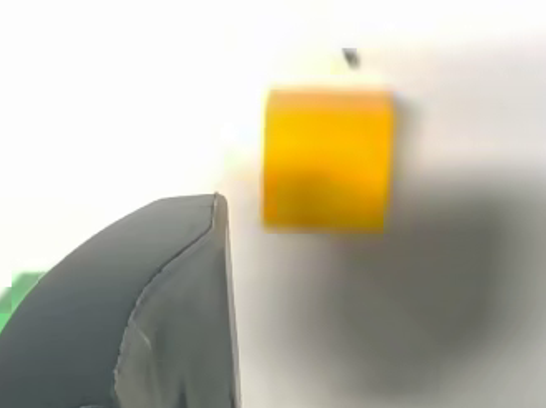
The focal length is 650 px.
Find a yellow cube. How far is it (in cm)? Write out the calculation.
Position in the image: (329, 136)
Edges: (265, 156), (391, 162)
Span in the image = sqrt((391 - 265)^2 + (162 - 156)^2) = 126 px
Real span ≈ 3.9 cm
Depth = focal length * real span / span in the image = 650 * 3.9 / 126 = 20.1 cm
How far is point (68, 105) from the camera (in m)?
0.244
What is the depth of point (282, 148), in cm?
20.2
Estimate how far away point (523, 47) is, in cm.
22.0
